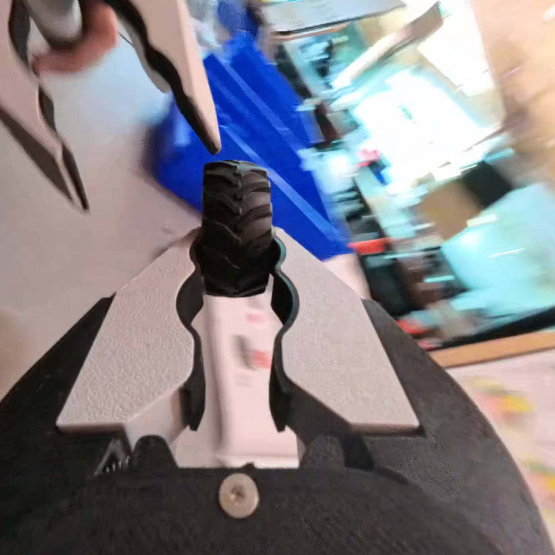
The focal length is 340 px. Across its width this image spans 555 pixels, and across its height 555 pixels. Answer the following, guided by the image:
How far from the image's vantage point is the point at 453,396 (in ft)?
0.245

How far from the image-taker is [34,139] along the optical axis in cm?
11.7

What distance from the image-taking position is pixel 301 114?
2.717 feet

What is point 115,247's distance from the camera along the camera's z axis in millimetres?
266

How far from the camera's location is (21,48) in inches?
4.67

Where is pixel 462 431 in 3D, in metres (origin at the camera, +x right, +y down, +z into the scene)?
(0.033, 0.028, 0.068)

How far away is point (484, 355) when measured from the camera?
20.10 inches

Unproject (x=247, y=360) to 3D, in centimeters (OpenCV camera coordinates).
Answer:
(-3.4, 8.2, 34.2)

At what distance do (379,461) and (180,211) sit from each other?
0.358 m

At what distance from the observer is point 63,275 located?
0.215m

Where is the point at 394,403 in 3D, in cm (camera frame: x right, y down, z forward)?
(2.2, 2.5, 7.2)

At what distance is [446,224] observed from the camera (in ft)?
6.398

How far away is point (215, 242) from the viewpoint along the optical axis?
11.5 centimetres

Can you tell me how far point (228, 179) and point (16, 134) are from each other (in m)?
0.088

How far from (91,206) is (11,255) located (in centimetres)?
8.8
